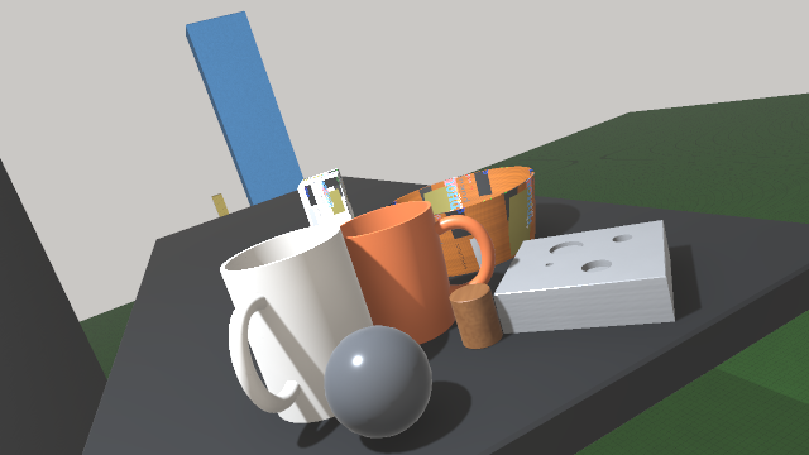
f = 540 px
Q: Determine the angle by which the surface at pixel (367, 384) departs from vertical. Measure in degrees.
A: 27
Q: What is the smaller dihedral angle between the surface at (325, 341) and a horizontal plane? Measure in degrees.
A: 90
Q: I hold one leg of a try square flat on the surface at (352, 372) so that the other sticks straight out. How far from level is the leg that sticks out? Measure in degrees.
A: 41
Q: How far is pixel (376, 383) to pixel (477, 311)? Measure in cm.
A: 11
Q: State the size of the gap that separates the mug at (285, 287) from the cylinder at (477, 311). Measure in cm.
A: 5
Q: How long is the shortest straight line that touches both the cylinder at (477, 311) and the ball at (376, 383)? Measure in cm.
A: 5
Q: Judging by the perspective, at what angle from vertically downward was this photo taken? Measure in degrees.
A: 77
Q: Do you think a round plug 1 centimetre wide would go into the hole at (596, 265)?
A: Yes
